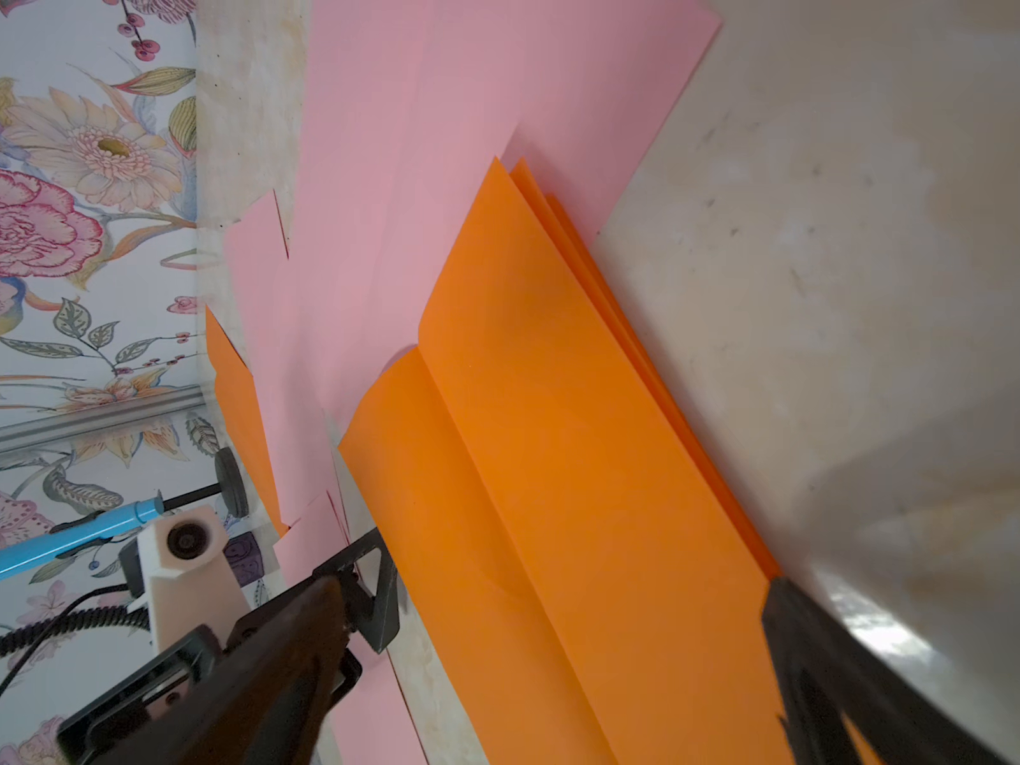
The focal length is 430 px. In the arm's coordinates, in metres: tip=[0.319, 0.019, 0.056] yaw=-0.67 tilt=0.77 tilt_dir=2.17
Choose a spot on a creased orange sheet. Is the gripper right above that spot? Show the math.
Creased orange sheet: at (550, 500)
Going straight down, the gripper lands at: (648, 529)
Gap right in the picture ≈ -0.038 m
Gap up in the picture ≈ -0.006 m, ignoring height (the point only appears above the landing spot because of the viewpoint)
Picture right, in the arm's axes = (cos(yaw), sin(yaw)) = (cos(-0.67), sin(-0.67)) = (0.784, -0.621)
Picture up, in the arm's axes = (-sin(yaw), cos(yaw)) = (0.621, 0.784)
Move = gap right · picture right + gap up · picture up = -0.038 · (0.784, -0.621) + (-0.006) · (0.621, 0.784) = (-0.034, 0.019) m
Target = tip + move = (0.319, 0.019) + (-0.034, 0.019) = (0.285, 0.038) m
Length of the move = √((-0.034)² + 0.019²) = 0.039 m
Lined up (within 0.02 m)? 0.039 ≥ 0.02, so no
